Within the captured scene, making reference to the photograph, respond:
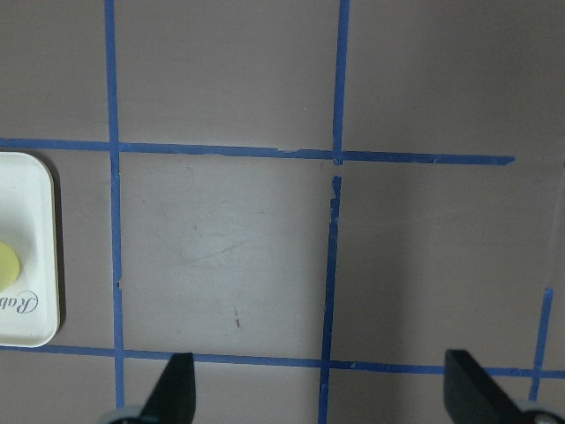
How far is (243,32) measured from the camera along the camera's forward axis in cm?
42.0

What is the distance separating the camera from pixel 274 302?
18.37 inches

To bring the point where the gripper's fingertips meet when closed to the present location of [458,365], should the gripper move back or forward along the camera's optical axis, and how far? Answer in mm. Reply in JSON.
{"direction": "back", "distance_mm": 26}

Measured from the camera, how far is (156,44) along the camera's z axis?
0.42 metres

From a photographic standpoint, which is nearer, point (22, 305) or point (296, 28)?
point (296, 28)

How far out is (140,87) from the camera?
0.43m

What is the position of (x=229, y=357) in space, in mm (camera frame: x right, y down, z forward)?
(-64, 168, 480)

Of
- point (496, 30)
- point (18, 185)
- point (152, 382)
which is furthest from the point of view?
point (152, 382)

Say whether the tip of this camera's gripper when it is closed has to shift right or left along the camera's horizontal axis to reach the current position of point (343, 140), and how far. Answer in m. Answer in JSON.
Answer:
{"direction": "right", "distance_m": 0.050}

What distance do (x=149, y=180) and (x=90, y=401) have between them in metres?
0.28

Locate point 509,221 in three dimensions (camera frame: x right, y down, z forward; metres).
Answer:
(0.243, 0.008, 0.443)

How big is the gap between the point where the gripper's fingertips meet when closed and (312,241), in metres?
0.29

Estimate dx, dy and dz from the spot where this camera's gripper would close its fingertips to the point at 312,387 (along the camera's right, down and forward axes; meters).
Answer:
(0.019, 0.147, 0.322)

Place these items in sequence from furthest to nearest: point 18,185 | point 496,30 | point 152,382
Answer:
point 152,382, point 18,185, point 496,30

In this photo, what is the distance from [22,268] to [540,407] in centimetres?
62.1

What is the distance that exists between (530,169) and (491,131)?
0.194 ft

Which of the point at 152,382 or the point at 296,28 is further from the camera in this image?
the point at 152,382

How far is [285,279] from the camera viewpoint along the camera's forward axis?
0.46 metres

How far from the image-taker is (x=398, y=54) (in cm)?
41.8

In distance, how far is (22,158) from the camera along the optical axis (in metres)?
0.44

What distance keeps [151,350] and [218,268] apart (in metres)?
0.13

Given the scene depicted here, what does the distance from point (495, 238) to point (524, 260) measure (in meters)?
0.04

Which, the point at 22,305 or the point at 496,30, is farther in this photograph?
the point at 22,305

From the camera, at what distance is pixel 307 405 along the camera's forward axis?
0.49 metres

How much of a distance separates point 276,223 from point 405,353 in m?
0.21

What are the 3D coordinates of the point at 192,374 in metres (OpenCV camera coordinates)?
(-0.032, 0.056, 0.143)

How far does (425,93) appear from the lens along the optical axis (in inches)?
16.68
